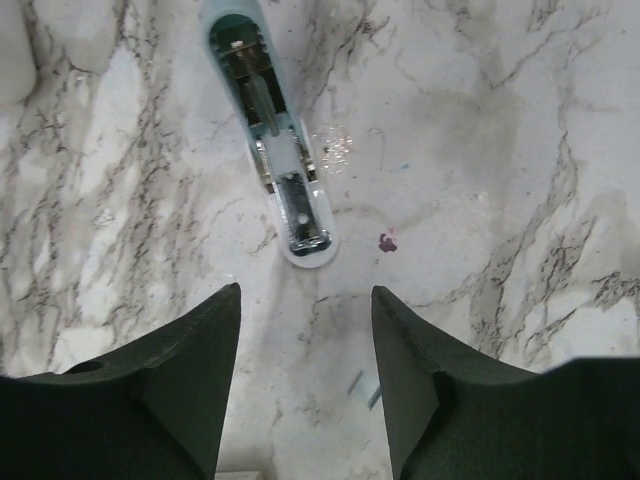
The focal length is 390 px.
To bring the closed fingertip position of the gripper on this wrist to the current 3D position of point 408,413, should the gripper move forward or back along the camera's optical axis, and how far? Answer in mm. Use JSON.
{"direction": "back", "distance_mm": 63}

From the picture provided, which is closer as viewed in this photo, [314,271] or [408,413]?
[408,413]

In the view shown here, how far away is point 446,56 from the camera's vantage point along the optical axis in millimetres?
186

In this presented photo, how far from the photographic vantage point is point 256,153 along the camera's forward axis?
175 mm

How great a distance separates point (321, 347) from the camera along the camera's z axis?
0.188 metres

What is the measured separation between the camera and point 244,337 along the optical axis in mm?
191

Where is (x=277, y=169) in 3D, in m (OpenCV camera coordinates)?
(-0.021, -0.034, 0.176)

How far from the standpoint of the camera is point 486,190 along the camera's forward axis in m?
0.184

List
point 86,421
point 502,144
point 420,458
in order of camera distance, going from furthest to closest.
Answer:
point 502,144 > point 420,458 > point 86,421

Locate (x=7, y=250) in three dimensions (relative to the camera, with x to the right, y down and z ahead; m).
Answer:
(-0.162, 0.003, 0.199)

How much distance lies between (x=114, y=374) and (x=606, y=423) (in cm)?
6.9

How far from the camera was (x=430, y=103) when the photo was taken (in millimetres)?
186

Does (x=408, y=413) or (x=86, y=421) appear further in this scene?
(x=408, y=413)

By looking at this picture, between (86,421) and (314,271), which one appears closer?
(86,421)

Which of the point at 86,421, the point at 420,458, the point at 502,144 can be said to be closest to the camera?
the point at 86,421

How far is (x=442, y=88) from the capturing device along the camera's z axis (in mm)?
186

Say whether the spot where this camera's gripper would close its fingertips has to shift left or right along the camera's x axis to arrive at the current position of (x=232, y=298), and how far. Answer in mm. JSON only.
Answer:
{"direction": "left", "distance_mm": 25}

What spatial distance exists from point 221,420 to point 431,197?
0.130m

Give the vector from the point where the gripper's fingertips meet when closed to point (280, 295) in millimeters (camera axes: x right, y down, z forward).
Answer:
(-14, 6, 41)

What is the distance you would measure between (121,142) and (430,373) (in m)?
0.190

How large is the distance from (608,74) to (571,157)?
0.138 ft

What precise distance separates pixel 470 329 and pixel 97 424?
16.4 centimetres

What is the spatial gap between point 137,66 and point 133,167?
51 mm

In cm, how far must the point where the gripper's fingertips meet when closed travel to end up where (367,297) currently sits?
4.7

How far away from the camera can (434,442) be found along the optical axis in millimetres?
67

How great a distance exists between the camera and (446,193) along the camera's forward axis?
0.185 metres

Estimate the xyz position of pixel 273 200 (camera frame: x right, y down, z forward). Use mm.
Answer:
(-24, -21, 190)
